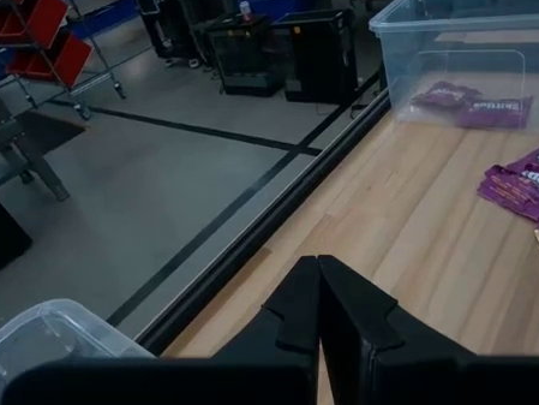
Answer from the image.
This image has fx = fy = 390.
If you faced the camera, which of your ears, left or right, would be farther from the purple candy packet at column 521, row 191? Right
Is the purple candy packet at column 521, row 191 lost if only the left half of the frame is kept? Yes
